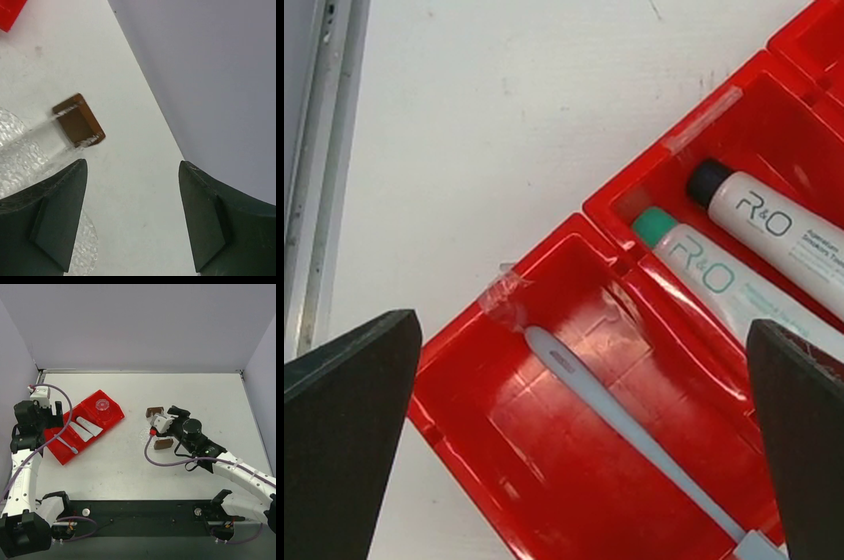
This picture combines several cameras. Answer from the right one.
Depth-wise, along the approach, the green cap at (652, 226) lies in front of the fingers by 0.14 metres.
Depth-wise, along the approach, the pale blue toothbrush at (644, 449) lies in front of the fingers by 0.04 metres.
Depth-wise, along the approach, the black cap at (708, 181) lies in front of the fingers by 0.16 metres.
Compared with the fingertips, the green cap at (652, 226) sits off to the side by 0.03 metres to the right.
